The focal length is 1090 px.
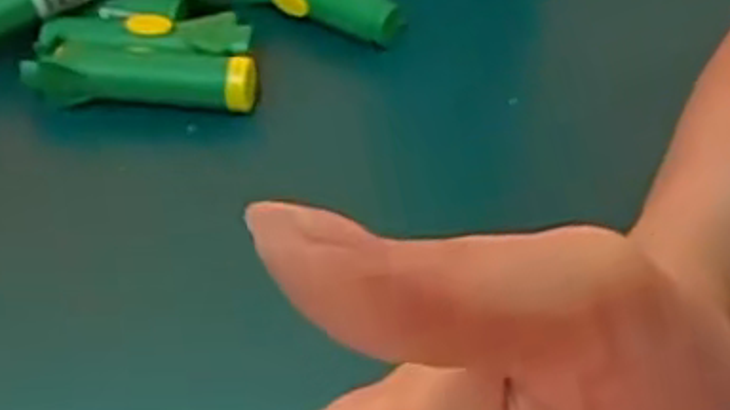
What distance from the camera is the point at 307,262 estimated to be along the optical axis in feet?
0.448

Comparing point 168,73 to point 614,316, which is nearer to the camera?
point 614,316

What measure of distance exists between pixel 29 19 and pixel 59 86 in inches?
1.39

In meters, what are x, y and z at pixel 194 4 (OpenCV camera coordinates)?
(-0.066, -0.077, 0.416)

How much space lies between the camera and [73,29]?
1.296ft

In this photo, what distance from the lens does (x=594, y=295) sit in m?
0.164

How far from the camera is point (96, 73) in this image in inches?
14.99

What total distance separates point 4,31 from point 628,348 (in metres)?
0.303

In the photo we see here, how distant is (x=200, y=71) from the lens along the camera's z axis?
381 millimetres

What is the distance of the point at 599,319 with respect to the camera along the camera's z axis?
0.541 feet

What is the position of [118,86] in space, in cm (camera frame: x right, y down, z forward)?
(-8.7, -4.2, 38.3)

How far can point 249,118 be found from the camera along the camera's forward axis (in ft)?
1.282

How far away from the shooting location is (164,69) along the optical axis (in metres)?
0.383

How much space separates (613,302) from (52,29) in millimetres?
280

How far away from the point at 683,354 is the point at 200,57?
0.809ft

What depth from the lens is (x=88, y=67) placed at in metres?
0.381

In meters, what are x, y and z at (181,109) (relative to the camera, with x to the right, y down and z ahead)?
(-0.065, -0.034, 0.385)

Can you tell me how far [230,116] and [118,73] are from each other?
0.139 feet

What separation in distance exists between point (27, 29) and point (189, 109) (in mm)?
74
